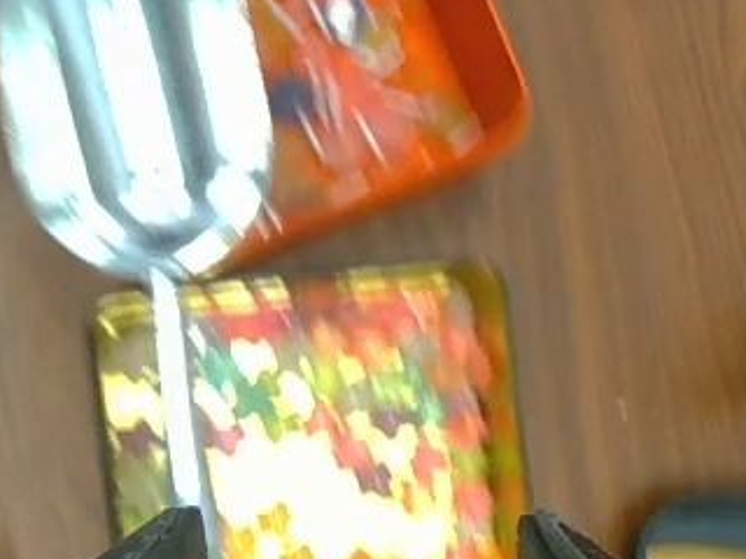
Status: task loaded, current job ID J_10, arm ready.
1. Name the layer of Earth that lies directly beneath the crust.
The mantle
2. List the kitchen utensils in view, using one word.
Scoop
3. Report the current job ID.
The current job ID is J_10.
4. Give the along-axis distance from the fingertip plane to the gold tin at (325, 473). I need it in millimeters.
It's 161 mm.
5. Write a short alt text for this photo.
Blurry metal utensil over colourful containers
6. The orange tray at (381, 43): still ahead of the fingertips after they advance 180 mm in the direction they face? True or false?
true
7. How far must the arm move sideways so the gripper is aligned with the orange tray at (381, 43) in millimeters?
Approximately 8 mm to the right.
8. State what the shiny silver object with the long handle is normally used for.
It is normally used for picking up and serving food.
